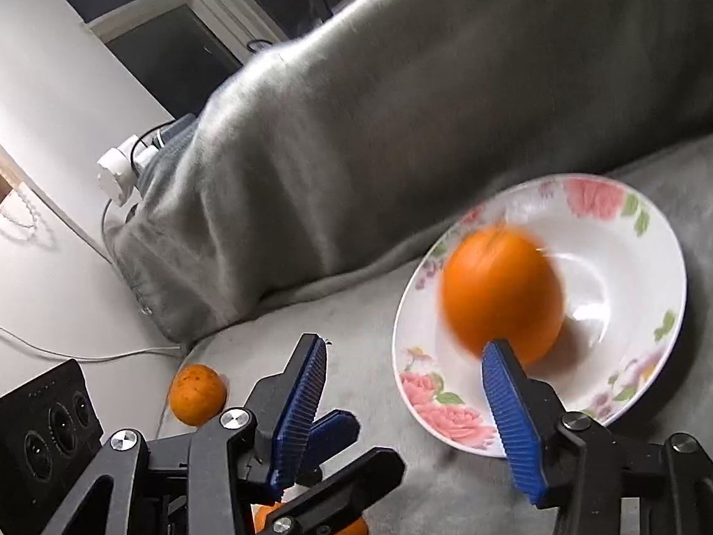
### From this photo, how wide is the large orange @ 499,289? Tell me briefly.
2.2 inches

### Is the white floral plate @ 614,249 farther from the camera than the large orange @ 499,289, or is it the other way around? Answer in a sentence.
I'd go with the white floral plate.

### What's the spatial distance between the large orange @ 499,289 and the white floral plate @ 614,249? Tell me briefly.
About 3.6 inches apart.

